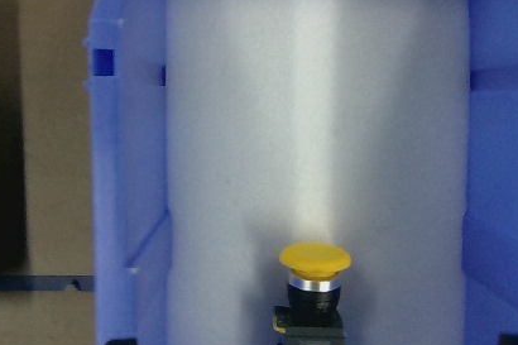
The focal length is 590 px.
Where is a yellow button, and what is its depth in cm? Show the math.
Pixel: (312, 259)
Edge pixels: (281, 261), (350, 261)
Apparent span = 350 - 281 = 69 px
Actual span ≈ 3.9 cm
Depth = focal length * actual span / apparent span = 590 * 3.9 / 69 = 33.3 cm
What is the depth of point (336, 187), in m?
0.35
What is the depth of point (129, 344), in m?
0.14
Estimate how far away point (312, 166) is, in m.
0.35
